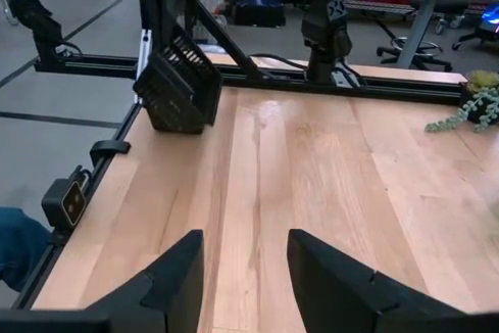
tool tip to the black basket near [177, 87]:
43.7 cm
